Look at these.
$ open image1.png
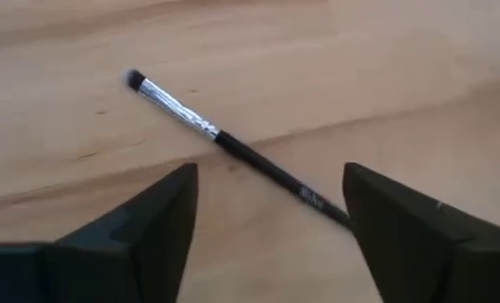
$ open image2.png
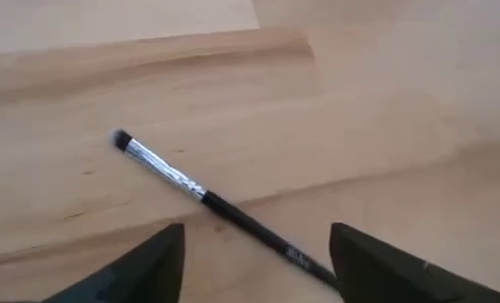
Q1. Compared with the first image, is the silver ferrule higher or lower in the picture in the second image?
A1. Lower.

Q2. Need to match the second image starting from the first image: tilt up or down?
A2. Up.

